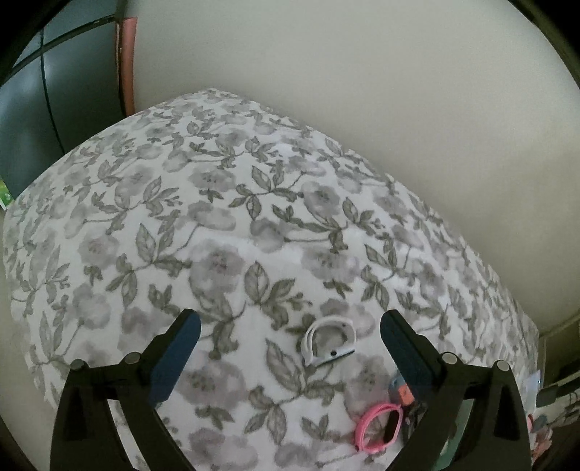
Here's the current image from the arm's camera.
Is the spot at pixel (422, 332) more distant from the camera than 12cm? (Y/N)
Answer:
Y
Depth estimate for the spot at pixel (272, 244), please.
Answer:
26.4cm, roughly.
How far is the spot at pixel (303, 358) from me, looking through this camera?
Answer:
I'd estimate 20.4cm.
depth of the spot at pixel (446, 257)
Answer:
33.2cm.
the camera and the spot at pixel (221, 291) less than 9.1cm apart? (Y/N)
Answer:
N
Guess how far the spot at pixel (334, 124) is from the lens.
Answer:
It's 44.6cm away.
